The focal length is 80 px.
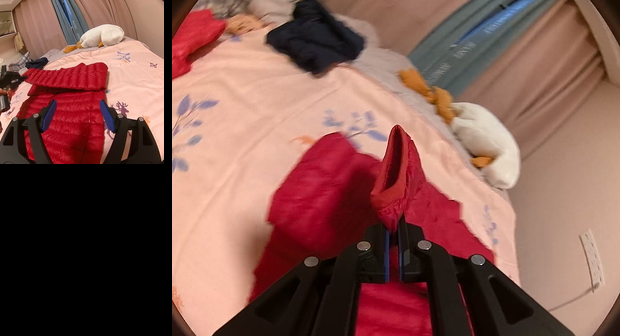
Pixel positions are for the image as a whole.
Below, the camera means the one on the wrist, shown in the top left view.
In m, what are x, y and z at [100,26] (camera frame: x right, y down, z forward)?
(0.192, -0.551, 0.624)

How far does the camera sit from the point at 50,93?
1.080ft

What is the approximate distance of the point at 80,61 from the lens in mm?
638

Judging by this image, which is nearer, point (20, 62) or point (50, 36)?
point (20, 62)

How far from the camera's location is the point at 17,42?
1.137m

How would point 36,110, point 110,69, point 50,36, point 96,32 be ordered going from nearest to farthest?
point 36,110, point 110,69, point 96,32, point 50,36

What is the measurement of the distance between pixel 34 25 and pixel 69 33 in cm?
84.3

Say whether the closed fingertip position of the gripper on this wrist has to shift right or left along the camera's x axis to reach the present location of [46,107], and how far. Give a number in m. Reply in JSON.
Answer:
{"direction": "left", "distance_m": 0.040}

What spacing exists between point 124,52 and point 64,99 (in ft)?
1.868

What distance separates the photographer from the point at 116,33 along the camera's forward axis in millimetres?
564

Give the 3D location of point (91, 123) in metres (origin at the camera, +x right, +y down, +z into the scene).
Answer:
(0.025, 0.101, 0.170)

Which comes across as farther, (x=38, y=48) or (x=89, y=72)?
(x=38, y=48)

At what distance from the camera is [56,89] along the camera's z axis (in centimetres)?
33.1

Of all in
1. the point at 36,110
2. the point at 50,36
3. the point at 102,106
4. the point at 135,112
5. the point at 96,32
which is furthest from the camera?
the point at 50,36

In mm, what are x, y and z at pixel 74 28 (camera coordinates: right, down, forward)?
(-119, -941, 1136)

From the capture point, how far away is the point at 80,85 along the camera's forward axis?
0.857 feet

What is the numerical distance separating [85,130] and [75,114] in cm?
5.7

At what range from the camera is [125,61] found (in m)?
0.408

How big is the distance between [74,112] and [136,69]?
33.5cm

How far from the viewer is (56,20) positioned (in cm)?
102.6

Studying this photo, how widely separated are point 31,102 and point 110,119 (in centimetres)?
36.3

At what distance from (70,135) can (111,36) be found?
739 mm

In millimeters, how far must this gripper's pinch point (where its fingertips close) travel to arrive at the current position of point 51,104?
48

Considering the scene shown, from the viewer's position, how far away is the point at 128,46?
522 millimetres

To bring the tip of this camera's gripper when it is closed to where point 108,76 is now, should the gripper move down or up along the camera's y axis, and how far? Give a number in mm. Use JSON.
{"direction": "up", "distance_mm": 57}

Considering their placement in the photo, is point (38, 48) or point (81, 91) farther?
point (38, 48)

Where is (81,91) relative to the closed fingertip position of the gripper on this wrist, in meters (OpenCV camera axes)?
(0.005, 0.001, 0.139)
